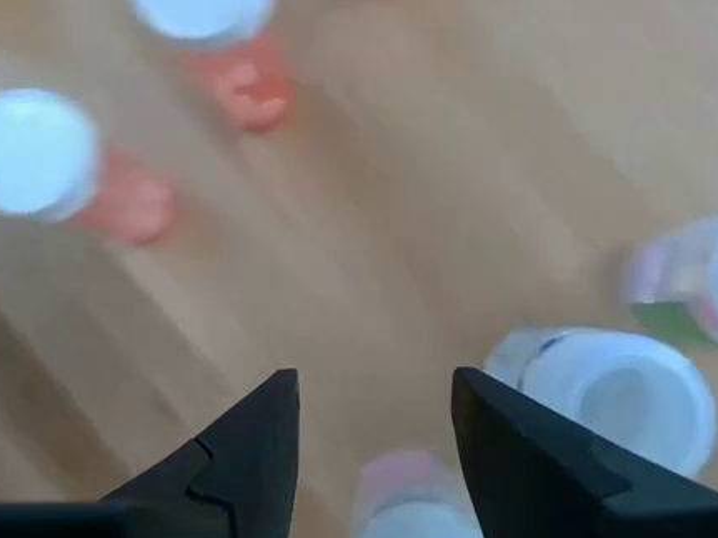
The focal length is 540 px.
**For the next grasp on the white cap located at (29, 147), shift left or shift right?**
left

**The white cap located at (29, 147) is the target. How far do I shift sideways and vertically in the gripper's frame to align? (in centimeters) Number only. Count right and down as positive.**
[-7.1, -4.6]

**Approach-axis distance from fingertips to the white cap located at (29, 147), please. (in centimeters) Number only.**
1.5

